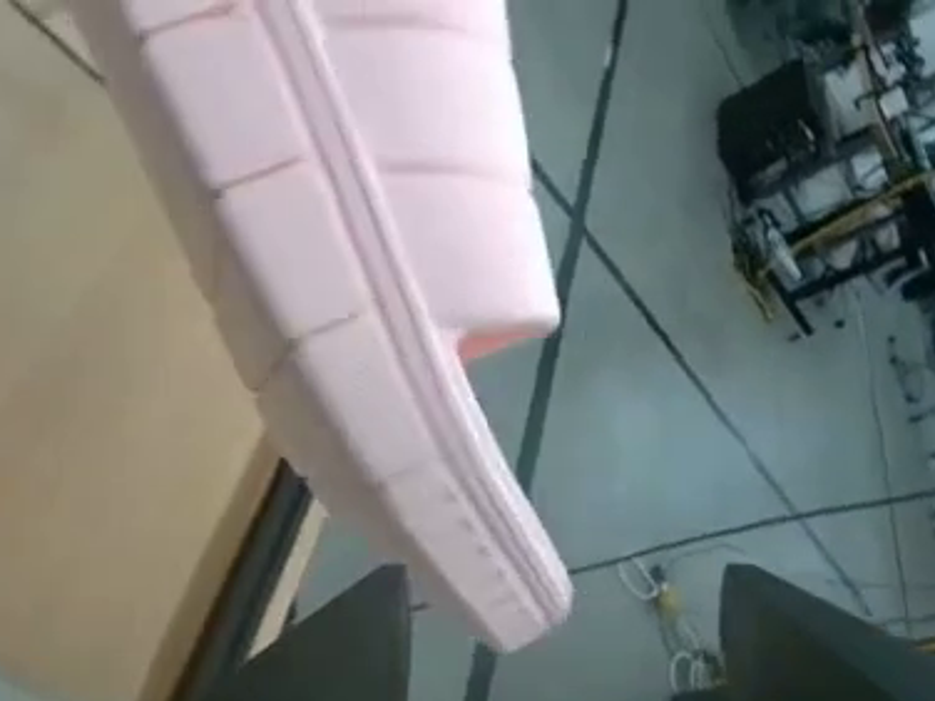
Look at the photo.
Q: Which direction, left or right, aligns the end effector with the pink slide? Format: JSON
A: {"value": "left"}
Q: how far is the pink slide in front of gripper along the direction its pointing
(in cm) No need to be exact. Format: JSON
A: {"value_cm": 2}
